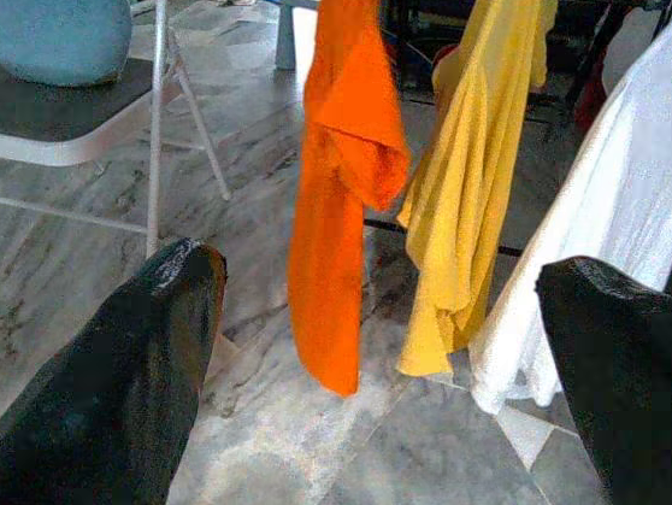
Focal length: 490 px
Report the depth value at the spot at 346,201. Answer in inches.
Approximately 20.7 in
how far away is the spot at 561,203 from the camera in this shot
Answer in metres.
Approximately 0.493 m
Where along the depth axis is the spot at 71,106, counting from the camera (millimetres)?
Approximately 818 mm
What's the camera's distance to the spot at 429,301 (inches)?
Approximately 21.3 in
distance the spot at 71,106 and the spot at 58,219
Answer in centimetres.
Approximately 43.5 cm
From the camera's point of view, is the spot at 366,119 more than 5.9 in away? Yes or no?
Yes
